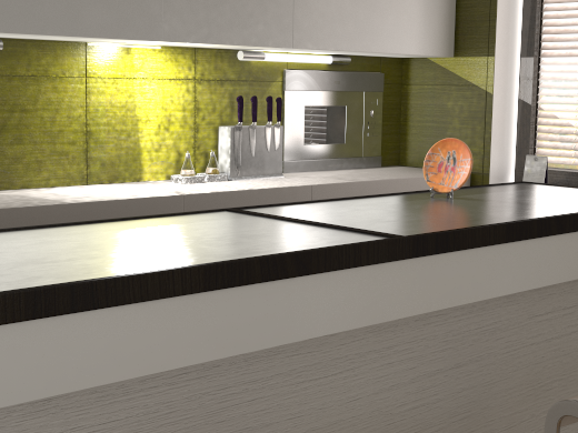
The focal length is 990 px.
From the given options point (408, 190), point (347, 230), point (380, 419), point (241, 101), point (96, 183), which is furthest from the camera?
point (408, 190)

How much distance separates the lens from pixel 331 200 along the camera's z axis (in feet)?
10.0

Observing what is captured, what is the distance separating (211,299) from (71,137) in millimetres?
1982

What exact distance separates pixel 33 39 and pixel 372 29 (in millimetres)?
1501

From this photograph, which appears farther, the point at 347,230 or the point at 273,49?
the point at 273,49

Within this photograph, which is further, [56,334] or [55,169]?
[55,169]

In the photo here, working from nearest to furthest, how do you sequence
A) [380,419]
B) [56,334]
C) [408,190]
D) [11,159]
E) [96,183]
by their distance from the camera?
[56,334]
[380,419]
[11,159]
[96,183]
[408,190]

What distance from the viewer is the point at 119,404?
6.75 ft

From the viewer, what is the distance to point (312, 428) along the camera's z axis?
246 centimetres

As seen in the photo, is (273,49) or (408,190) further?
(408,190)

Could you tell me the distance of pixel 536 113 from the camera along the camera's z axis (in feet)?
15.3

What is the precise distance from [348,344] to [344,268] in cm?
41

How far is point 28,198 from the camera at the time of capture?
335 cm

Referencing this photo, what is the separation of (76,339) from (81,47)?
2.21 meters

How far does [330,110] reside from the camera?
183 inches

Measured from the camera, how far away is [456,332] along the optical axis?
2.83 meters

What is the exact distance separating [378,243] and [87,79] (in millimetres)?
1891

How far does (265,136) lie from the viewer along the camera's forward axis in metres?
4.20

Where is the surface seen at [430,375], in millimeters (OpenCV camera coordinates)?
(398, 448, 2772)

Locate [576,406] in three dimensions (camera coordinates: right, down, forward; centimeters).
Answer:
(69, 46, 237)

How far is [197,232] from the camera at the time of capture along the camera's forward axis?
7.70 ft

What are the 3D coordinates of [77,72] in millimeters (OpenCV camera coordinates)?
(-800, -544, 3720)

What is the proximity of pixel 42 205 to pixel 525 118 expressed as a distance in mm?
2459
